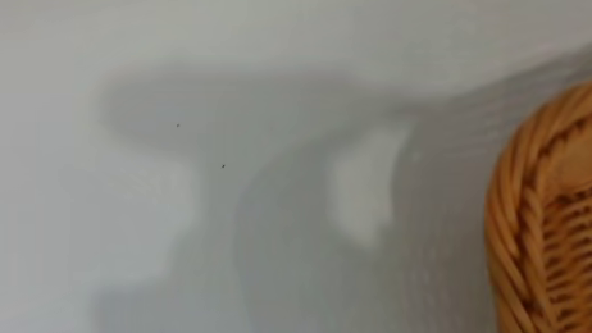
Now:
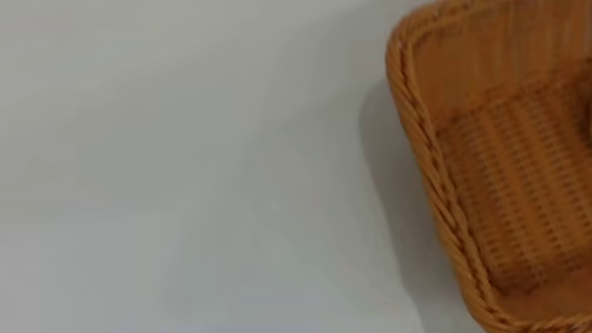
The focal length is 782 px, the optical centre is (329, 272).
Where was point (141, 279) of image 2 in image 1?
out of view
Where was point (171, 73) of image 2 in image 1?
[40, 13]
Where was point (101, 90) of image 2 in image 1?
out of view
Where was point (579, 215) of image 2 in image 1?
out of view
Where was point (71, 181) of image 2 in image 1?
out of view
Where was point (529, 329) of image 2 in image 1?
out of view
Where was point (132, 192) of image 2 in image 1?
out of view
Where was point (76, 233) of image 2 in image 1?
out of view
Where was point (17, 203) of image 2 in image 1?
out of view
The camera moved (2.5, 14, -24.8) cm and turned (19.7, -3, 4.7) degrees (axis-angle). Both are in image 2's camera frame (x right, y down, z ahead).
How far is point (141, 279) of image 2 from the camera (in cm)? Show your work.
In image 1: out of view, so can't triangulate
Depth ≈ 45.9 cm
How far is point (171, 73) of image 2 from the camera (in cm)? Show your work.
In image 1: (40, 13)
Lens distortion: small
With the camera's turn undone = (40, 13) rotated by (-19.7, 3, -4.7) degrees = (90, 314)
Shift in y = 314 − 73 = 241 px
Pixels from centre = 314 − 272 = 42 px
Depth = (focal length × move down − pixels from centre × move ahead) / shift = (782 × 14 − 42 × (-24.8)) / 241 = (10948 − (-1041.6)) / 241 = 11989.6 / 241 = 49.7 cm
